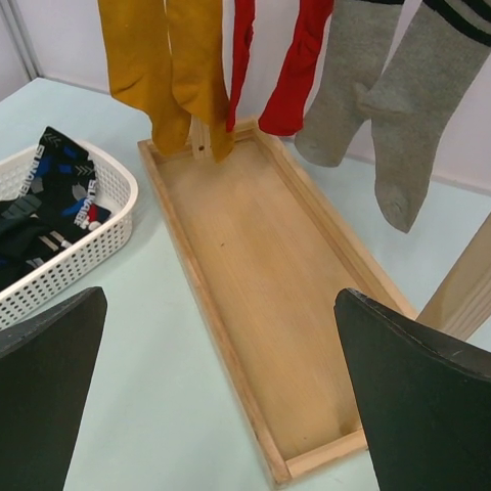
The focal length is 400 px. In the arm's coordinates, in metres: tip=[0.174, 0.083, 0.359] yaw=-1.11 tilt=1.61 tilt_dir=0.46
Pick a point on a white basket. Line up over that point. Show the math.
White basket: pixel (64, 271)
Going straight down, the gripper lands at: (230, 483)
Offset right in the image: about -0.218 m
Offset up in the image: about 0.238 m
Image right, in the arm's axes = (cos(yaw), sin(yaw)) = (cos(-1.11), sin(-1.11)) = (0.445, -0.896)
Image up, in the arm's axes = (-sin(yaw), cos(yaw)) = (0.896, 0.445)
Move = offset right * image right + offset up * image up = -0.218 * (0.445, -0.896) + 0.238 * (0.896, 0.445) = (0.116, 0.301) m
Goal = tip + move = (0.174, 0.083) + (0.116, 0.301) = (0.290, 0.384) m
Length of the move = sqrt(0.116^2 + 0.301^2) = 0.323 m
Lined up before the move (within 0.02 m)? 0.323 >= 0.02, so no
